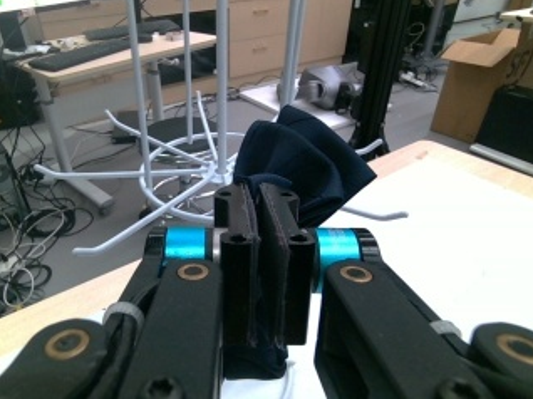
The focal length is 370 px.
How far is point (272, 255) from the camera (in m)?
0.085
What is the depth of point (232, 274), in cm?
8.0
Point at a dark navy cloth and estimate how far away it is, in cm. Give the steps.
Pixel: (295, 155)
Edges: (250, 129), (343, 204)
Apparent size = √((343 - 250)² + (204 - 129)²) = 119 px
Real size ≈ 5.1 cm
Distance = focal length × real size / apparent size = 370 × 5.1 / 119 = 15.9 cm
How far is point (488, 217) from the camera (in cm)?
50.7
